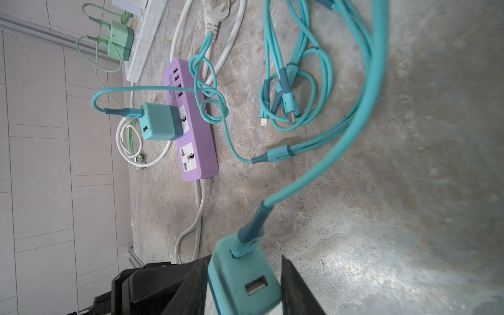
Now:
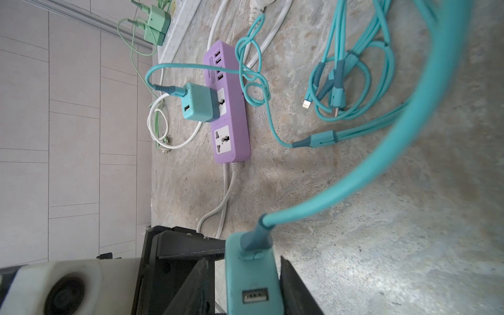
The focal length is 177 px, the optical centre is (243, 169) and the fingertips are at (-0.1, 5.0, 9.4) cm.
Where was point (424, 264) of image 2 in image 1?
[378, 275]
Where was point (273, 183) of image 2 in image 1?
[241, 198]
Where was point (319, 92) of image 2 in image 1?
[272, 106]
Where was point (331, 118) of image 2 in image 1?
[289, 127]
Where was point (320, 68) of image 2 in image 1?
[266, 85]
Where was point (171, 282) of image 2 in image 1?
out of view
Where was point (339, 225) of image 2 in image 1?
[302, 238]
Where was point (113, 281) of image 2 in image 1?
out of view
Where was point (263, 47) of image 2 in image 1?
[220, 62]
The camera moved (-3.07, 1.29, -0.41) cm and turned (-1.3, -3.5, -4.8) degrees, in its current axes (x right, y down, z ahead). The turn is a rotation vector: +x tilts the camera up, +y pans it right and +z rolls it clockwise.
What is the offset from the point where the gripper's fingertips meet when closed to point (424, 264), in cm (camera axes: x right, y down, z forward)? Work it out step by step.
Same point in image 1: (378, 275)
Lens distortion: small
Corrected for the turn = (378, 275) rotated by (1.3, 3.5, 4.8) degrees = (384, 286)
Disparity in x = 384 - 424 = -40 px
Pixels from centre = 384 - 243 = 141 px
Depth = (focal length · move right - pixels from centre · move ahead) / disparity = (177 · (-3.07) - 141 · (-0.41)) / (-40) = (-543.39 - (-57.81)) / (-40) = -485.58 / (-40) = 12.1 cm
Right of the camera ≈ 12.5 cm
Down from the camera ≈ 6.0 cm
Offset = (right, down, depth) - fingertips = (12.5, 6.0, 12.1) - (-0.1, 5.0, 9.4) = (12.6, 1.0, 2.7) cm
Between the fingers? no
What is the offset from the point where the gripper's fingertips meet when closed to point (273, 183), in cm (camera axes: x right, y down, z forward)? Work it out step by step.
Same point in image 1: (241, 198)
Lens distortion: small
Corrected for the turn = (241, 198) rotated by (1.3, 3.5, 4.8) degrees = (250, 194)
Disparity in x = 250 - 273 = -23 px
Pixels from centre = 250 - 243 = 7 px
Depth = (focal length · move right - pixels from centre · move ahead) / disparity = (177 · (-3.07) - 7 · (-0.41)) / (-23) = (-543.39 - (-2.87)) / (-23) = -540.52 / (-23) = 23.5 cm
Right of the camera ≈ 4.1 cm
Down from the camera ≈ 1.7 cm
Offset = (right, down, depth) - fingertips = (4.1, 1.7, 23.5) - (-0.1, 5.0, 9.4) = (4.2, -3.3, 14.1) cm
Between the fingers? no
